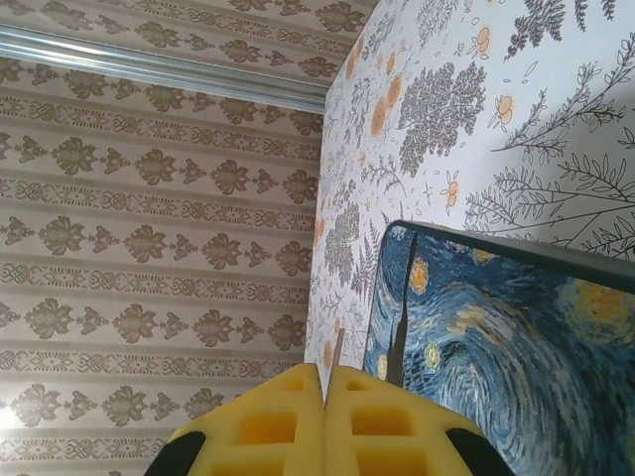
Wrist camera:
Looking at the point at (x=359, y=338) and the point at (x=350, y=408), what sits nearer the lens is the point at (x=350, y=408).
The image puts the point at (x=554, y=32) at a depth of 19 centimetres.
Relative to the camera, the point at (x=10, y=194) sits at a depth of 65 centimetres.
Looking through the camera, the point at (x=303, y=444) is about 6 centimetres away.
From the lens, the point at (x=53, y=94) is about 68 centimetres away.
